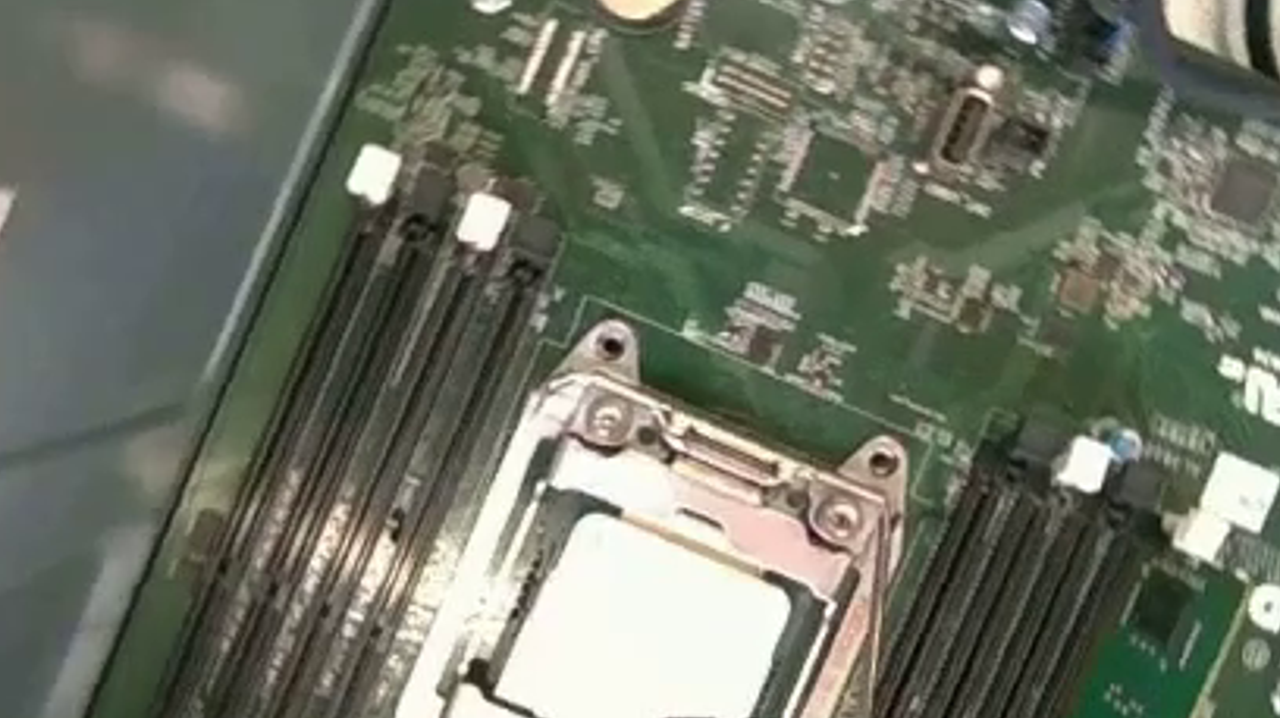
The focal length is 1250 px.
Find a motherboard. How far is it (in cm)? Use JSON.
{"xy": [773, 327], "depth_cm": 23.4}
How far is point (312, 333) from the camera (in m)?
0.226
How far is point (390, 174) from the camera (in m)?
0.214
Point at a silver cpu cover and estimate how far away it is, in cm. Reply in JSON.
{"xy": [663, 565], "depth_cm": 22.6}
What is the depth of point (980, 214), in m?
0.235
